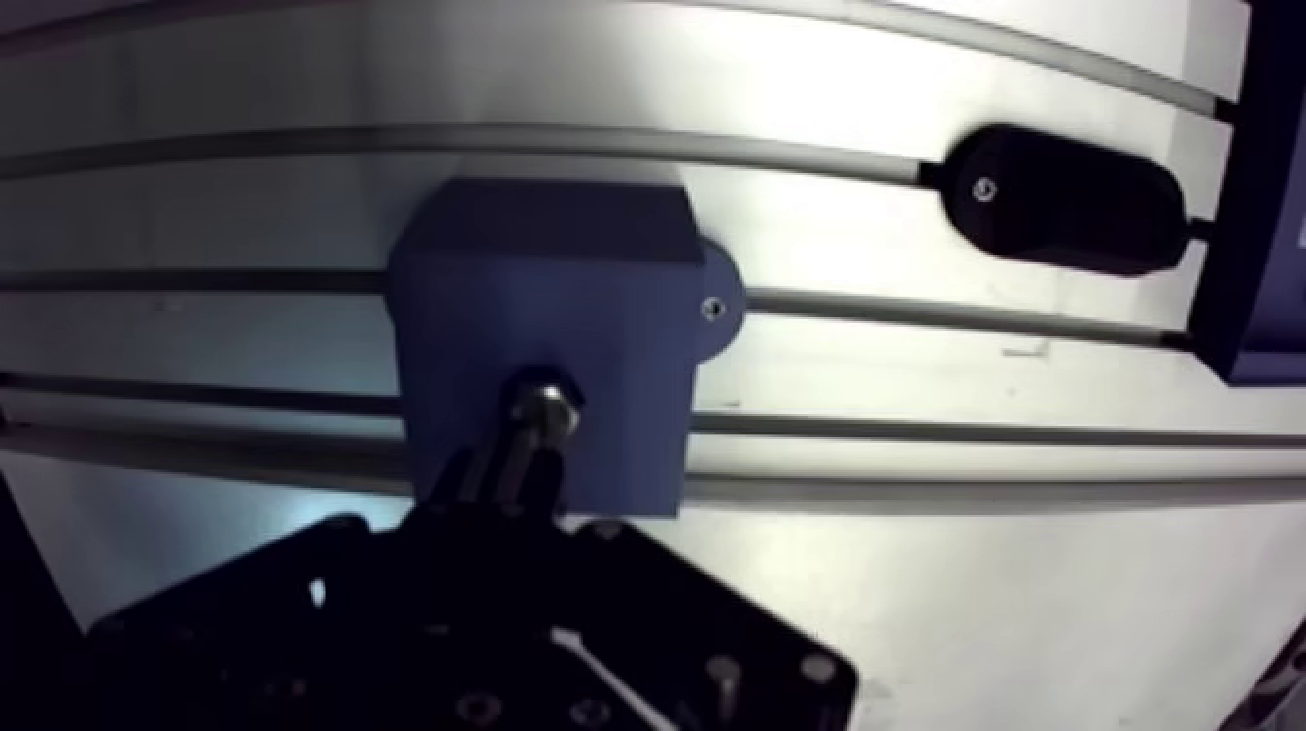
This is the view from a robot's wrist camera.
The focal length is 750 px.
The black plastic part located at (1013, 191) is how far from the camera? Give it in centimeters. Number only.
21.3
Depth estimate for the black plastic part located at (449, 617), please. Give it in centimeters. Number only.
10.3
